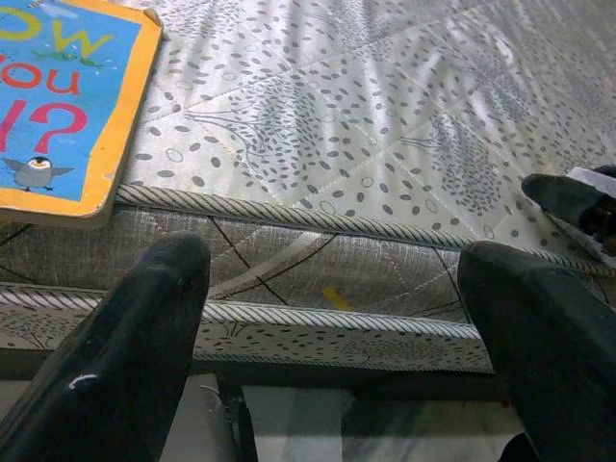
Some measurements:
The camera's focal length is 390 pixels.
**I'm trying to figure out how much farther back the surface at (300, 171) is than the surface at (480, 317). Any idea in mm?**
The surface at (300, 171) is more remote from the camera than the surface at (480, 317) by 162 millimeters.

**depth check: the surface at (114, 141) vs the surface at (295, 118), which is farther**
Of the two, the surface at (114, 141) and the surface at (295, 118), the farther is the surface at (295, 118).

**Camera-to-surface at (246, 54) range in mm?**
From the viewpoint of this photo, the surface at (246, 54) is 301 millimeters away.

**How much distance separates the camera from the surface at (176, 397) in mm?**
From the viewpoint of this photo, the surface at (176, 397) is 80 millimeters away.

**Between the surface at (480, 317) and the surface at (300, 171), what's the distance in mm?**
In the real scene, the surface at (480, 317) and the surface at (300, 171) are separated by 178 millimeters, point to point.

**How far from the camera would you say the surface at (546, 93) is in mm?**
The surface at (546, 93) is at a depth of 437 millimeters.

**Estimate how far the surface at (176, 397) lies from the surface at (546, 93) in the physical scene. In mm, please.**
The estimated distance from the surface at (176, 397) to the surface at (546, 93) is 495 millimeters.

